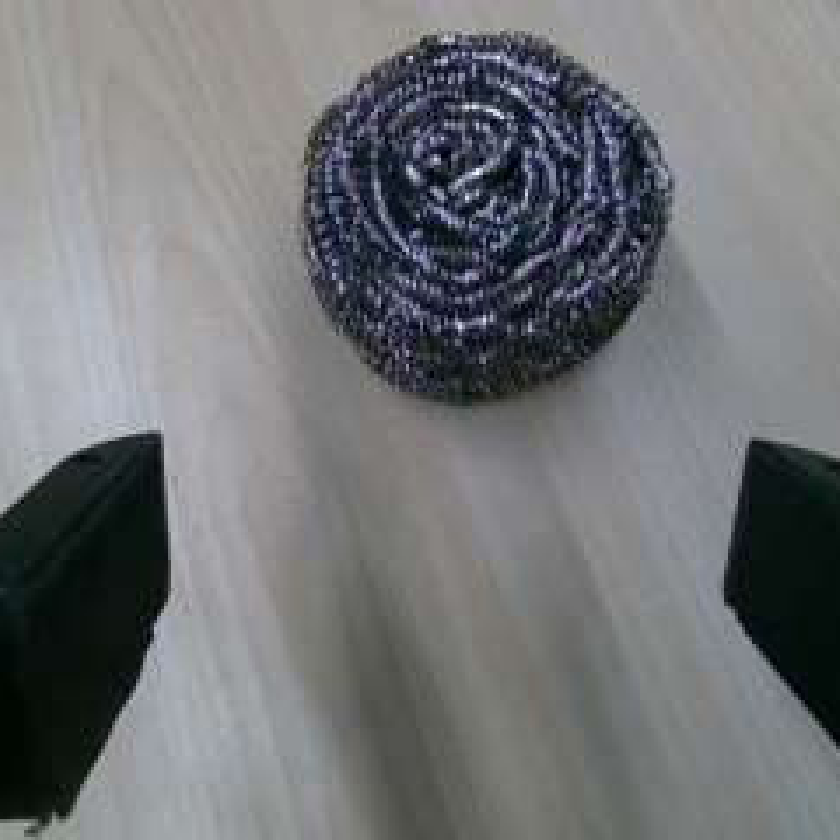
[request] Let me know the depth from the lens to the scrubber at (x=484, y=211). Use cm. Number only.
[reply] 11.2
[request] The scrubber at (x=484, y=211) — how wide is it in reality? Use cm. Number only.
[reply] 5.6
